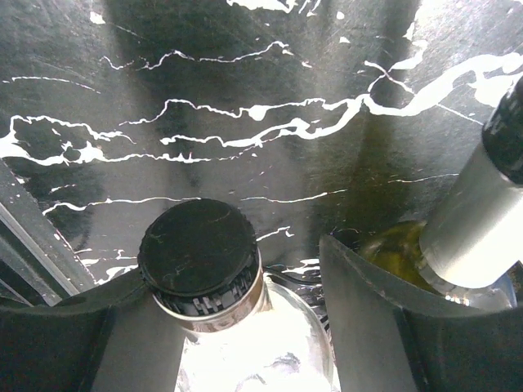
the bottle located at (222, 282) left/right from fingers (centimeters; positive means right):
-0.9
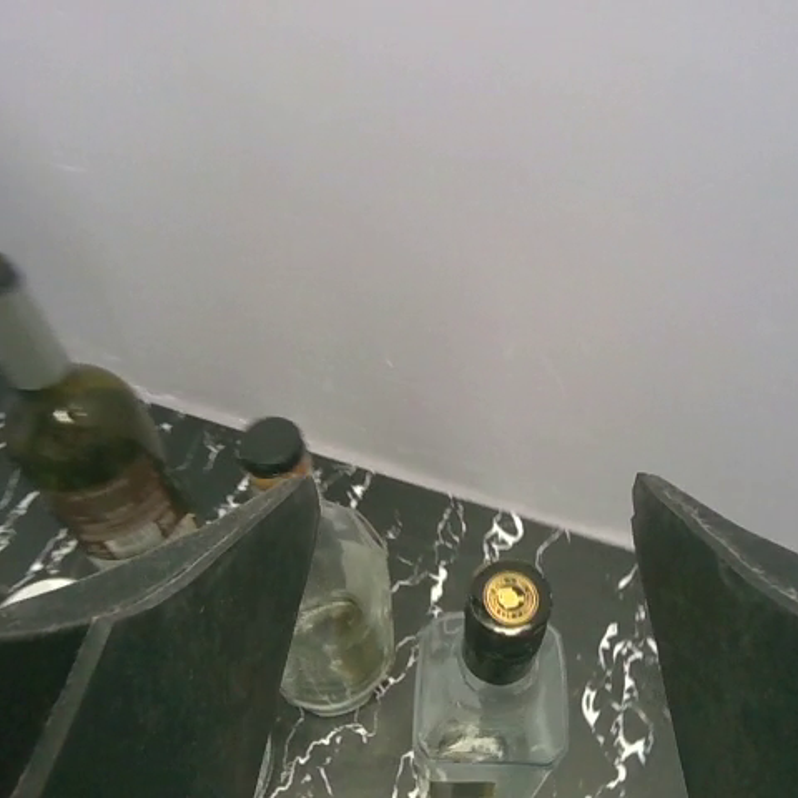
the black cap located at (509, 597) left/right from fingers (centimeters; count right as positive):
1.1
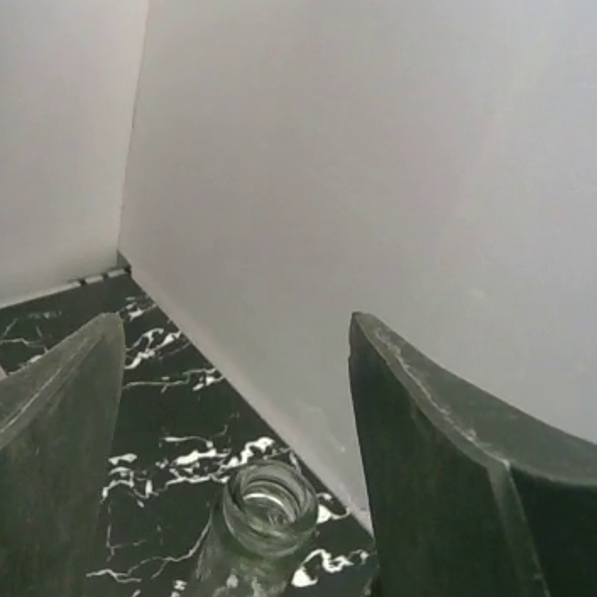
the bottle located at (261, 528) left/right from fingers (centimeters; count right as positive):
0.7
